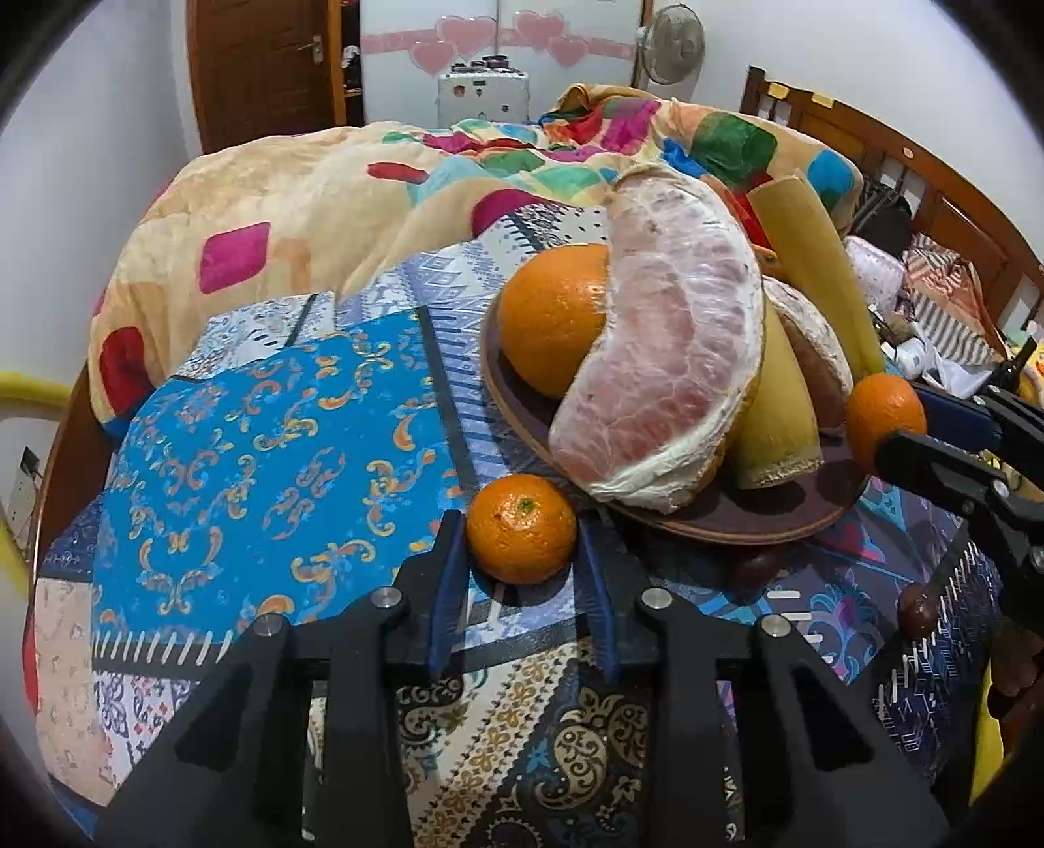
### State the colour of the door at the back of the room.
The door is brown.

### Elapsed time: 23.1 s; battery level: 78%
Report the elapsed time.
The elapsed time is 23.1 s.

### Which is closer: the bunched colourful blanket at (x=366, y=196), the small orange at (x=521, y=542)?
The small orange

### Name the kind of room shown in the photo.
A bedroom.

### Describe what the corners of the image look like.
The corners are darkened, with a curved black vignette around the view.

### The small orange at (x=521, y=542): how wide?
3.1 cm

